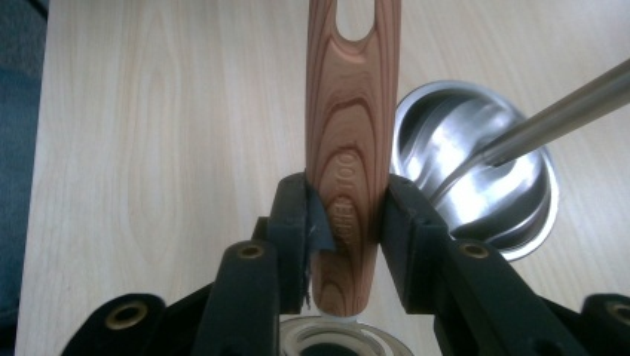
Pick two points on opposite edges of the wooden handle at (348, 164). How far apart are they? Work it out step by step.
Real size: about 7.7 cm
Opposite edges: (343, 316), (353, 42)
Apparent size = sqrt((353 - 343)^2 + (316 - 42)^2) = 274 px
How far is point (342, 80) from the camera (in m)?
0.077
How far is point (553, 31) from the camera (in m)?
0.308
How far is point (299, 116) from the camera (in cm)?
22.7
